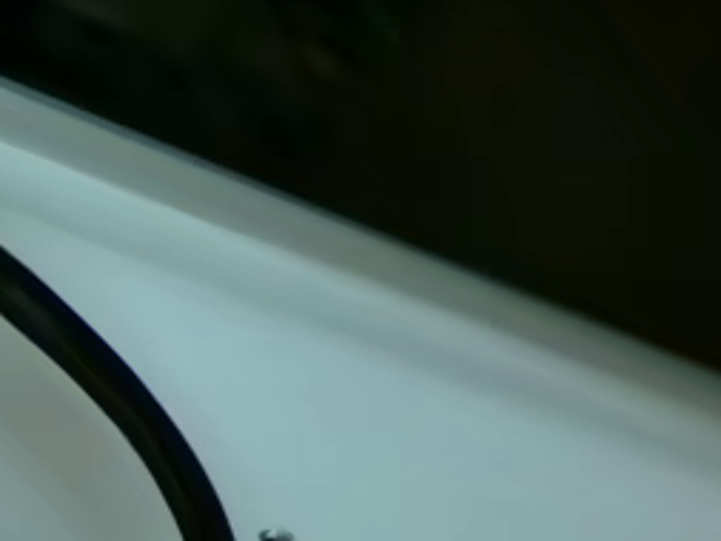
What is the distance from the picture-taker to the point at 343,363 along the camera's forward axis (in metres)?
0.476

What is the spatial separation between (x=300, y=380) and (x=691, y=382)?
24.8 cm

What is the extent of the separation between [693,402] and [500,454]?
0.391ft

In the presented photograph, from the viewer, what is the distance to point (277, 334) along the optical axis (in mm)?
455

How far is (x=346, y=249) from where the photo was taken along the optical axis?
470 millimetres

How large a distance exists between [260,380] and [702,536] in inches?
13.28

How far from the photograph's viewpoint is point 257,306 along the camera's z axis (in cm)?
44.3

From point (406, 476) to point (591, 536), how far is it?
0.148m

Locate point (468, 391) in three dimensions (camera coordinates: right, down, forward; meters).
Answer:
(0.056, 0.065, 0.509)

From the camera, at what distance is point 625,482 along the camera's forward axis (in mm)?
582

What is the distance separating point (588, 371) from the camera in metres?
0.528

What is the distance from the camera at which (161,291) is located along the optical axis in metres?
0.421

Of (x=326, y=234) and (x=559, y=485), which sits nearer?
(x=326, y=234)

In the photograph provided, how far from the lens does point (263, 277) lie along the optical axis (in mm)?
441

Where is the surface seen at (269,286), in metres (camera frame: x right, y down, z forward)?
(-0.045, 0.008, 0.443)

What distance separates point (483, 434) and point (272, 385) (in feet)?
0.429

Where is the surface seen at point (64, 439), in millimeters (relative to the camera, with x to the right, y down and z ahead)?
(-151, 87, 453)

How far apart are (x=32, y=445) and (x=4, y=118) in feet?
0.556

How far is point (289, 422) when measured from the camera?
0.488 m
